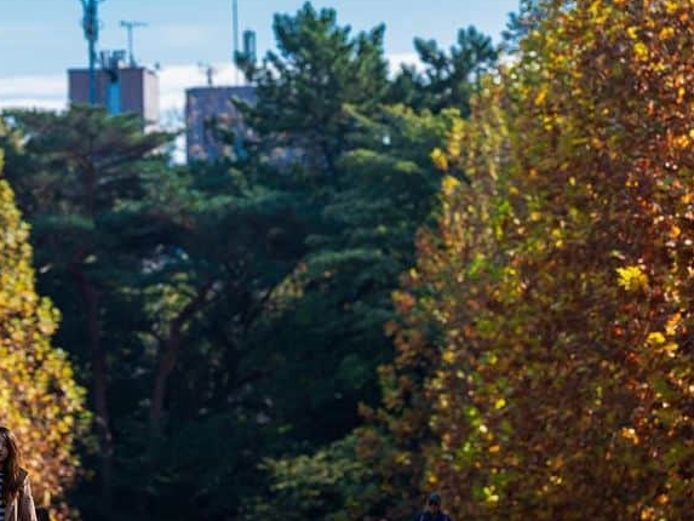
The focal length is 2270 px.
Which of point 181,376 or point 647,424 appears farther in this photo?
point 181,376

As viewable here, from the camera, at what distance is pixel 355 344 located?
69.9 meters

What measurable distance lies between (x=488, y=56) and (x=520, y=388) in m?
41.5

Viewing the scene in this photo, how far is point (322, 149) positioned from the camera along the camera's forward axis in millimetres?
77636

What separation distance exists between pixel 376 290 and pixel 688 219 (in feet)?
152

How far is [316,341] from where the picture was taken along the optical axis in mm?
71502

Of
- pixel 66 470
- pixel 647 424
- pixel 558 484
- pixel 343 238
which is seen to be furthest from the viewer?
pixel 343 238

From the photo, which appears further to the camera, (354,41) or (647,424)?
(354,41)

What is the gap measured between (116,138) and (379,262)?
41.2 ft

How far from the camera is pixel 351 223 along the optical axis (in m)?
68.9

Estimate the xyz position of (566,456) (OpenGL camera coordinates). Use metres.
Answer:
(3.23, -2.88, -33.58)

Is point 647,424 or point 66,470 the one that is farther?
point 66,470

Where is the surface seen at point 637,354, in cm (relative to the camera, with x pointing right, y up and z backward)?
(393, -127, -3090)

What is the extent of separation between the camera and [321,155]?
77820mm

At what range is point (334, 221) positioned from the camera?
231ft

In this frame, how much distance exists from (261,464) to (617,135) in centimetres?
3809

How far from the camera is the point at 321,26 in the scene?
77.9 m

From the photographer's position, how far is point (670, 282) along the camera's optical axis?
24666 mm

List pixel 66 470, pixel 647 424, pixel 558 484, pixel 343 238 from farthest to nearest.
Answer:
pixel 343 238, pixel 66 470, pixel 558 484, pixel 647 424

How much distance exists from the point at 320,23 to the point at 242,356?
469 inches

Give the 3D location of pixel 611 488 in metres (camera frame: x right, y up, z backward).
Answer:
(4.07, -3.53, -35.23)

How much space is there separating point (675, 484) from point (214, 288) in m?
51.2

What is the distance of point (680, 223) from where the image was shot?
77.6ft
